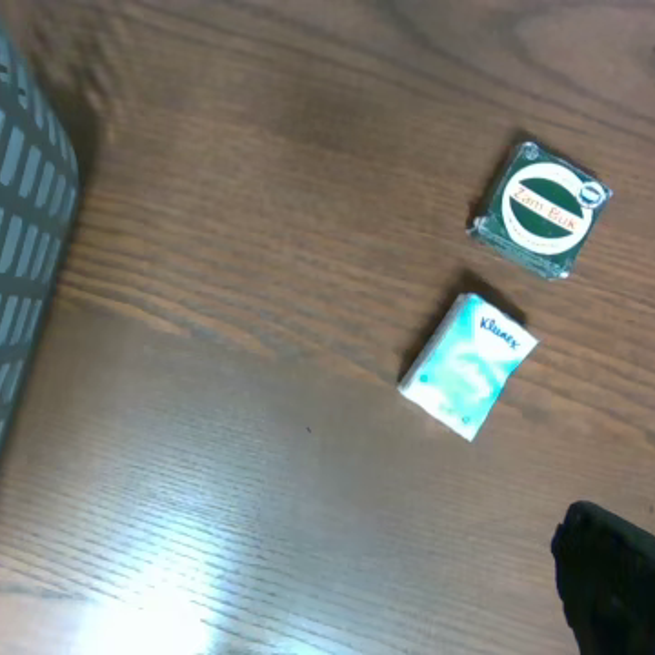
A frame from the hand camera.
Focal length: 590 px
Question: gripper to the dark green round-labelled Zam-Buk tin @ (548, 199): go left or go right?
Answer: right

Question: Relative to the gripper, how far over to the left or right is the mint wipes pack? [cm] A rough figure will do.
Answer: right: 13

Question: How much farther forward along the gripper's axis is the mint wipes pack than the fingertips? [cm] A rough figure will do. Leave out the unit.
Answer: 24

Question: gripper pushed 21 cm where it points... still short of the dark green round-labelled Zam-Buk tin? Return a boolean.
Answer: true

